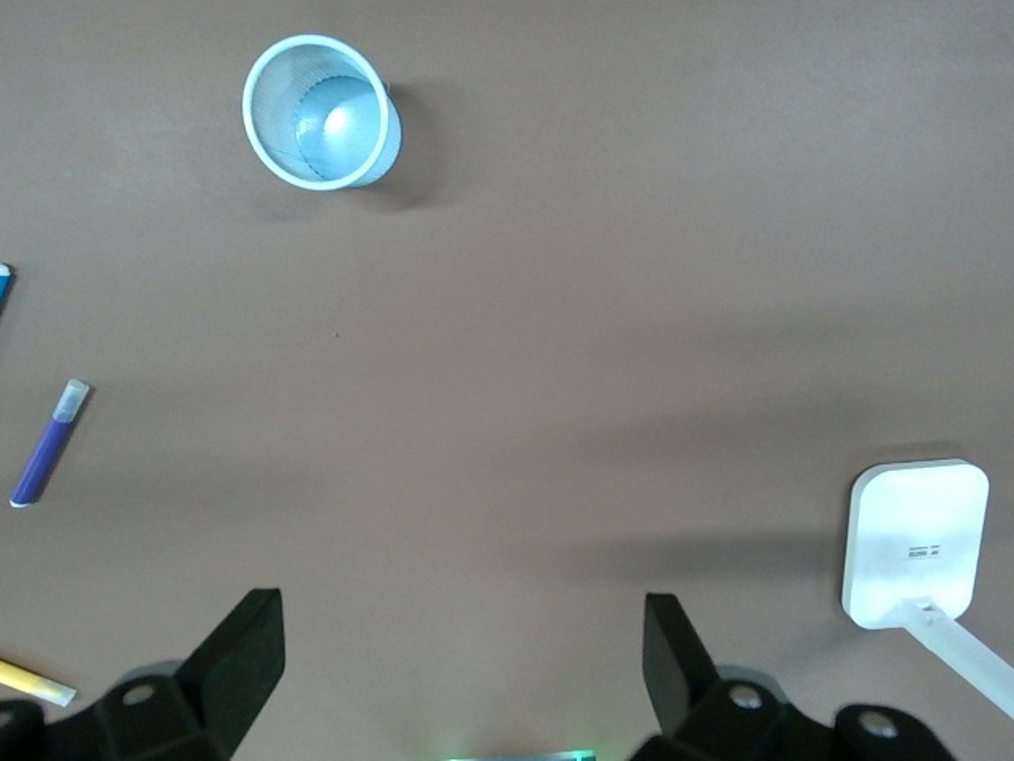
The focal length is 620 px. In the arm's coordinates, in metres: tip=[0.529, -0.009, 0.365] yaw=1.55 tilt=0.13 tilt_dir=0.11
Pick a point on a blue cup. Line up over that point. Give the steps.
Blue cup: at (322, 114)
Spot straight below the gripper: (486, 348)
Gap right in the picture ~ -0.121 m
Gap up in the picture ~ 0.186 m
Picture right, in the arm's axes = (cos(yaw), sin(yaw)) = (cos(1.55), sin(1.55)) = (0.021, 1.000)
Picture up, in the arm's axes = (-sin(yaw), cos(yaw)) = (-1.000, 0.021)
Move = gap right * picture right + gap up * picture up = -0.121 * (0.021, 1.000) + 0.186 * (-1.000, 0.021) = (-0.189, -0.117) m
New position = tip + move = (0.529, -0.009) + (-0.189, -0.117) = (0.340, -0.126) m
Length of the move = sqrt((-0.189)**2 + (-0.117)**2) = 0.222 m
Already lined up (within 0.02 m)? 0.222 >= 0.02, so no
